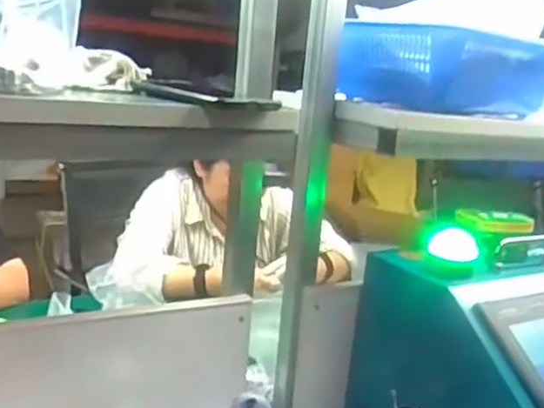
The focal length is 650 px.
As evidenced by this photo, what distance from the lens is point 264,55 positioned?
2.334ft

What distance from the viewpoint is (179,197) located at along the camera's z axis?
149.6 cm

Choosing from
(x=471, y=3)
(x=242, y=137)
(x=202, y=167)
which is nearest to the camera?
(x=242, y=137)

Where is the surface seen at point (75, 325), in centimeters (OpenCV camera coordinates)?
(-23.0, 14.2, 76.0)

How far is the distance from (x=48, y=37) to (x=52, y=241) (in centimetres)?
220.9

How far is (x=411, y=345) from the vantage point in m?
0.794

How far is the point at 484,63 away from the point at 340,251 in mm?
787

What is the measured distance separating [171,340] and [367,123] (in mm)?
332

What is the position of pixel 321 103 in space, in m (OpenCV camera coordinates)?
(0.058, -0.118, 0.760)

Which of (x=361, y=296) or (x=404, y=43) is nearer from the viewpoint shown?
(x=404, y=43)

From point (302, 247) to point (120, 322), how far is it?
232 millimetres

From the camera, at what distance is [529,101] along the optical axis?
85.5 centimetres

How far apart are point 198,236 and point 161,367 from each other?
768mm

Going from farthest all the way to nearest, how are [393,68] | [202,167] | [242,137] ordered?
[202,167] > [393,68] > [242,137]

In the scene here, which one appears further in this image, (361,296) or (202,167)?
(202,167)

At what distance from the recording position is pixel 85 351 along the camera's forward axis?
75.9 centimetres

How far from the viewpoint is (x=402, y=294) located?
76.8 cm

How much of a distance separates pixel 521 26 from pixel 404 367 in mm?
460

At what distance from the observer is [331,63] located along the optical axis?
2.472 ft

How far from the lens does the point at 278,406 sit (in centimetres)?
84.2

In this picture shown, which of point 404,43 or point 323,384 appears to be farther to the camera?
point 323,384

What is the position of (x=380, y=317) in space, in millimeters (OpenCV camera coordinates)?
(139, 145, 820)

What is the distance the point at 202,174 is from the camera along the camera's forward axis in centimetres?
147.5
